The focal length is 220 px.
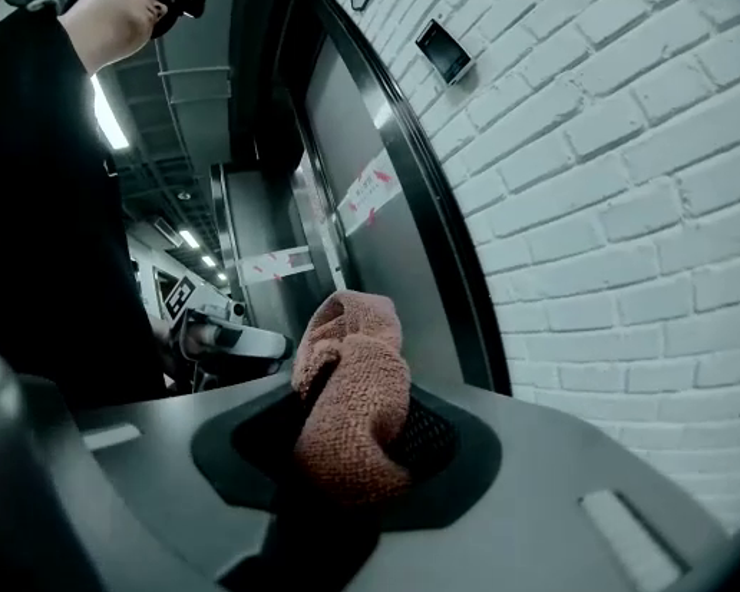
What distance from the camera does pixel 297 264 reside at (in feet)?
6.840

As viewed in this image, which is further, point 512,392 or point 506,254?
point 512,392

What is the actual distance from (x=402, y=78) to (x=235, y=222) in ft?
6.790

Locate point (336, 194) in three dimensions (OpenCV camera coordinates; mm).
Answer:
(-211, -645, 1265)

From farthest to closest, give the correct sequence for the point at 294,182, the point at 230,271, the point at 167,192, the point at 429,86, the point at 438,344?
the point at 167,192, the point at 294,182, the point at 230,271, the point at 438,344, the point at 429,86

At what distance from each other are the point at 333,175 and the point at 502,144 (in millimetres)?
1153

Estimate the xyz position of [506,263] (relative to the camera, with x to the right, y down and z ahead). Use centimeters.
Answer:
(25.7, -5.5, 36.8)

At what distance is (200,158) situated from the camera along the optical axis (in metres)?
2.049

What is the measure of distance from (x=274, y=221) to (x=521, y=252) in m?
2.231

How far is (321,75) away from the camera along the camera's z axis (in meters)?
0.945

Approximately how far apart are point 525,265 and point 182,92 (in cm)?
283.5

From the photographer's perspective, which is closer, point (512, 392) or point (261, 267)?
point (512, 392)

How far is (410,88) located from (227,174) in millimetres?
2347

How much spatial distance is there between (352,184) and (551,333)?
1087 mm

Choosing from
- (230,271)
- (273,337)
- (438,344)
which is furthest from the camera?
(230,271)

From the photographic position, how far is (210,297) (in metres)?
0.236

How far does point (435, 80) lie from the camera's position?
31.7 centimetres

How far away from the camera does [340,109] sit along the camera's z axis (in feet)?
3.007

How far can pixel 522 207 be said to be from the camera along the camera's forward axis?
12.13 inches

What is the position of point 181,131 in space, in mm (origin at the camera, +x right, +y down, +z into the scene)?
(-2162, -1828, 1512)

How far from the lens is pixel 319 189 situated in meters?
1.289

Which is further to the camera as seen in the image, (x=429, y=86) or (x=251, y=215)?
(x=251, y=215)

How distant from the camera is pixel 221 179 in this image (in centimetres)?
180.0
